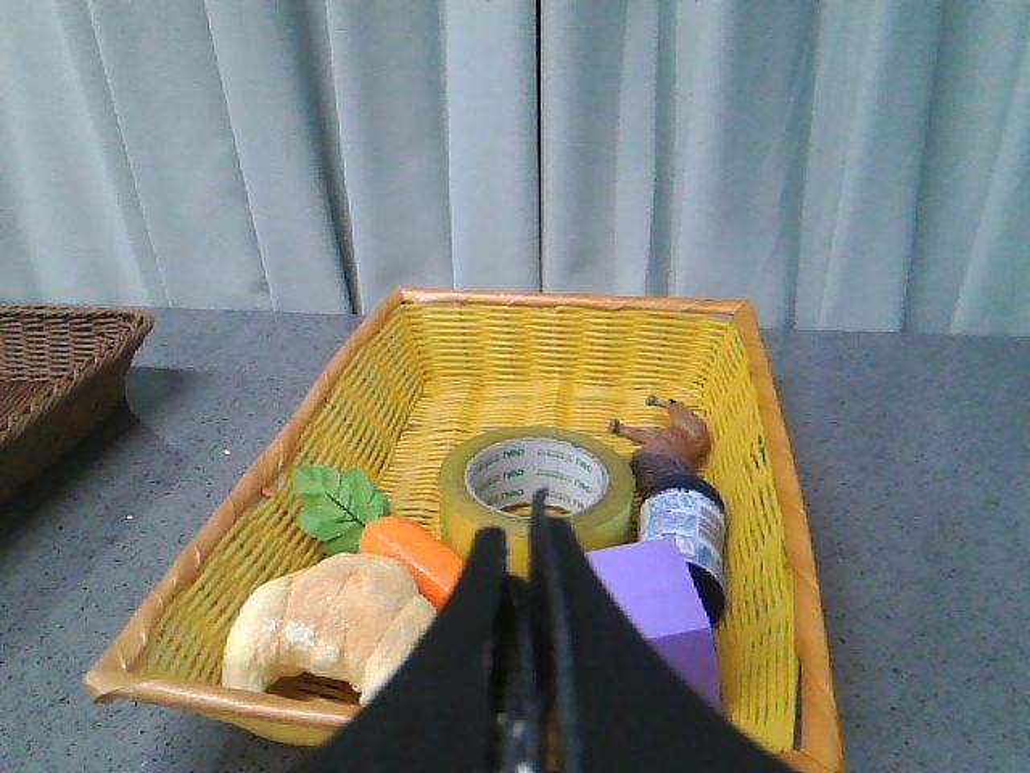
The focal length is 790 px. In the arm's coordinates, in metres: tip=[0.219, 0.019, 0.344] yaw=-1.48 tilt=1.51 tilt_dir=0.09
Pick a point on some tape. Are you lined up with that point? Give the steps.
Tape: at (491, 475)
Spot straight below the gripper: below the picture
Offset right in the picture ≈ -0.025 m
Offset up in the picture ≈ 0.316 m
Picture right, in the arm's axes = (cos(yaw), sin(yaw)) = (cos(-1.48), sin(-1.48)) = (0.091, -0.996)
Picture up, in the arm's axes = (-sin(yaw), cos(yaw)) = (0.996, 0.091)
Move = offset right × picture right + offset up × picture up = -0.025 × (0.091, -0.996) + 0.316 × (0.996, 0.091) = (0.312, 0.054) m
Target = tip + move = (0.219, 0.019) + (0.312, 0.054) = (0.531, 0.073) m
Distance to move = √(0.312² + 0.054²) = 0.317 m
Lined up (within 0.02 m)? 0.317 ≥ 0.02, so no
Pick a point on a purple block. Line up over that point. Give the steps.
Purple block: at (646, 575)
Spot straight below the gripper: below the picture
Offset right in the picture ≈ 0.048 m
Offset up in the picture ≈ 0.191 m
Picture right, in the arm's axes = (cos(yaw), sin(yaw)) = (cos(-1.48), sin(-1.48)) = (0.091, -0.996)
Picture up, in the arm's axes = (-sin(yaw), cos(yaw)) = (0.996, 0.091)
Move = offset right × picture right + offset up × picture up = 0.048 × (0.091, -0.996) + 0.191 × (0.996, 0.091) = (0.195, -0.030) m
Target = tip + move = (0.219, 0.019) + (0.195, -0.030) = (0.414, -0.011) m
Distance to move = √(0.195² + (-0.030)²) = 0.197 m
Lined up already (within 0.02 m)? 0.197 ≥ 0.02, so no
